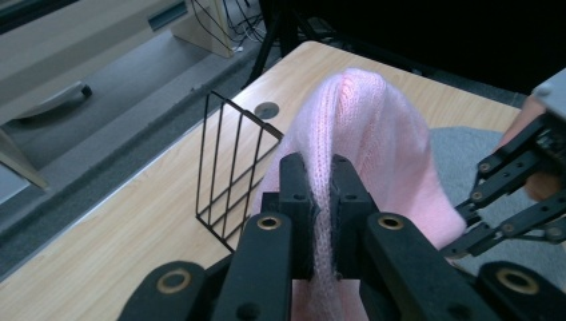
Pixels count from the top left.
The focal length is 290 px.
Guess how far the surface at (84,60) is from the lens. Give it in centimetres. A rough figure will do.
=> 118
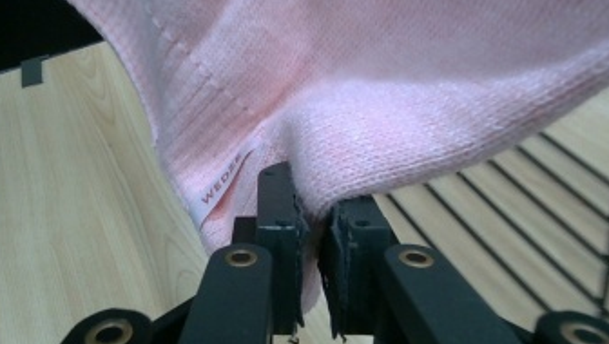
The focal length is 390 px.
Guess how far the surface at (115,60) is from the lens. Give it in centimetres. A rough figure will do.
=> 41
